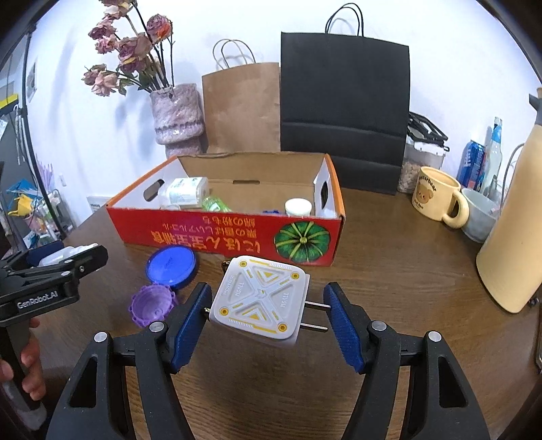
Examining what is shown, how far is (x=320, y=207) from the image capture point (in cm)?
29.9

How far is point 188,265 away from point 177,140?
1.158ft

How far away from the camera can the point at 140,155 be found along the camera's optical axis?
628 millimetres

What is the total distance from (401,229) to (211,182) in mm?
384

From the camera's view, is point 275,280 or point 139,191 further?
point 139,191

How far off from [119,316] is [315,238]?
0.236 metres

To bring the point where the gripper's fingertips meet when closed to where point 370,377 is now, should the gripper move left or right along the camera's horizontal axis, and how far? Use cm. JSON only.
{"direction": "right", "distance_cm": 3.0}

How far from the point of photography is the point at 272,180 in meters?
0.418

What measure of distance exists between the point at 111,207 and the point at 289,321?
28.9 cm

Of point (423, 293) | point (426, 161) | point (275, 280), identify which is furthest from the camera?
point (426, 161)

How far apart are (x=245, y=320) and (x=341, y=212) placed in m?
0.150

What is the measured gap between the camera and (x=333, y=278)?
222 millimetres

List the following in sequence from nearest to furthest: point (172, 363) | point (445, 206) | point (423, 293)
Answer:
1. point (172, 363)
2. point (423, 293)
3. point (445, 206)

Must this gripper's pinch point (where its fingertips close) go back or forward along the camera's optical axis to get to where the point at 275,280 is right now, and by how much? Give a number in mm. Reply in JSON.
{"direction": "back", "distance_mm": 30}

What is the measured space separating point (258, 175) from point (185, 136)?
0.698ft

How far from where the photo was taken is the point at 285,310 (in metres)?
0.089

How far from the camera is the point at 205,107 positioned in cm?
44.7

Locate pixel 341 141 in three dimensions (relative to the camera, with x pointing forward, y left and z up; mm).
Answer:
(357, -142, 169)

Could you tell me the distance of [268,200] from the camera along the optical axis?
366mm

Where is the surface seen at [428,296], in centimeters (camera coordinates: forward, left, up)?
(18.1, -18.9, -7.9)

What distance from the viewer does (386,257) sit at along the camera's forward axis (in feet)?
0.789

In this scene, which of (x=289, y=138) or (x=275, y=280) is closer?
(x=275, y=280)

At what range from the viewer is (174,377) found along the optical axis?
133 mm

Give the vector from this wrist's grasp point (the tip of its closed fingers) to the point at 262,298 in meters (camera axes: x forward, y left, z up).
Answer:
(-0.036, 0.004, 0.004)

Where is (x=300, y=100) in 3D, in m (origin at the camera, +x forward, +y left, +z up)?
(0.335, -0.062, 0.243)

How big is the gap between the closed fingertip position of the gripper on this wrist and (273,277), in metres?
0.032

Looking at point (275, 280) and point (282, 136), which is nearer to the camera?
point (275, 280)
